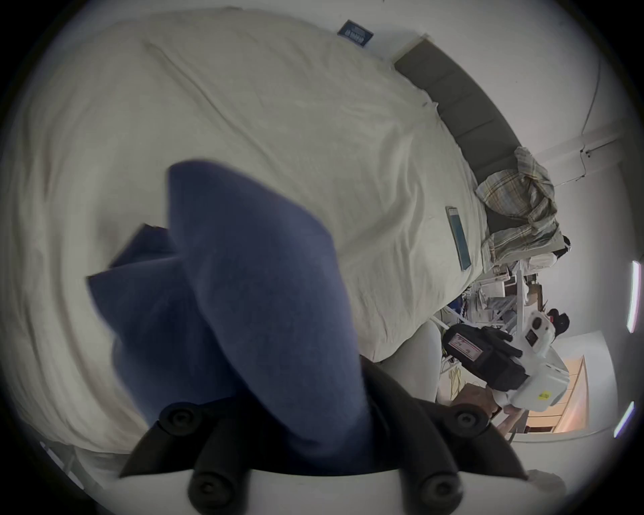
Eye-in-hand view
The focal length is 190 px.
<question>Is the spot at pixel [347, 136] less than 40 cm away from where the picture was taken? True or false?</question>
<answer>True.</answer>
